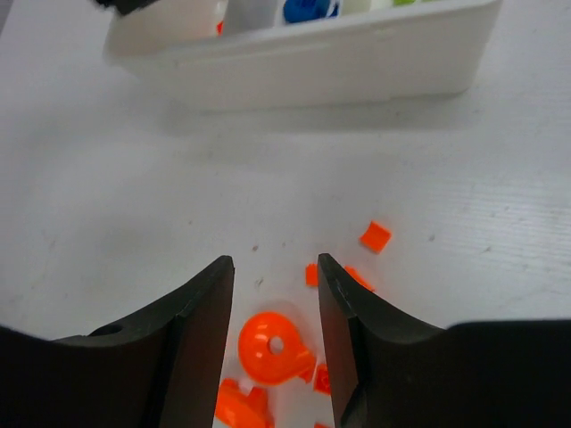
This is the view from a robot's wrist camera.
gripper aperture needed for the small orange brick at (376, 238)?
~1.6 cm.

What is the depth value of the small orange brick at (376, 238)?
~23.8 cm.

